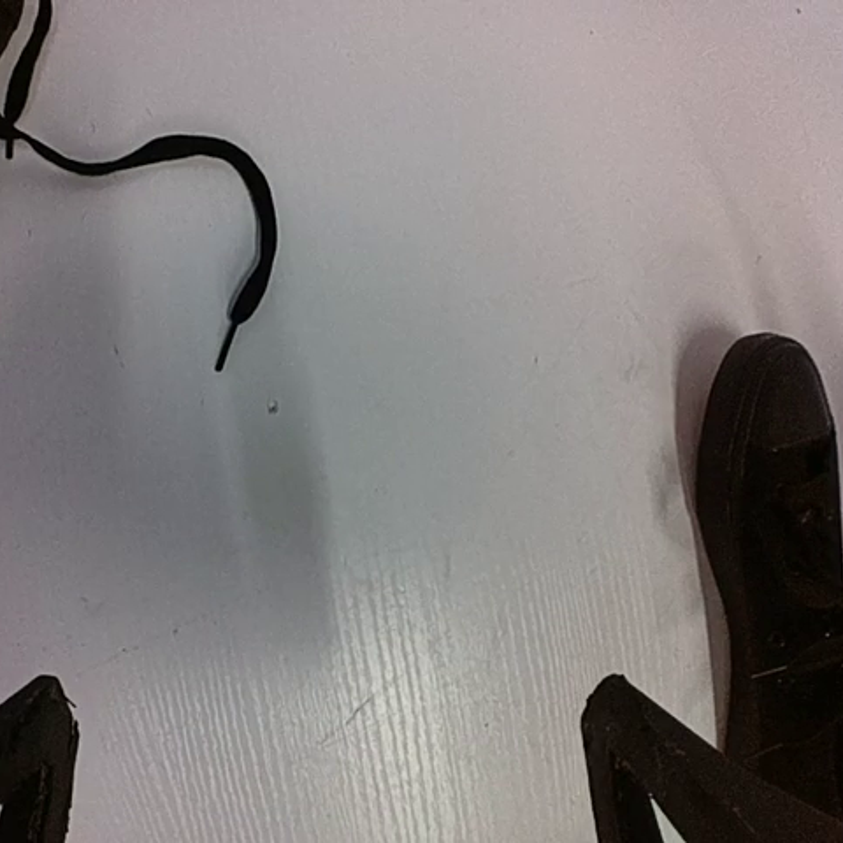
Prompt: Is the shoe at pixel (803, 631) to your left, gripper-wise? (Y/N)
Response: N

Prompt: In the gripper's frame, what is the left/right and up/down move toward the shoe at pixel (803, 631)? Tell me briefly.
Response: The gripper should go 20.0 centimeters right and 8.0 centimeters down.

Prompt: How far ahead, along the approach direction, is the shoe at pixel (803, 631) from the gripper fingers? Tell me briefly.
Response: That'd be 6.9 centimeters.

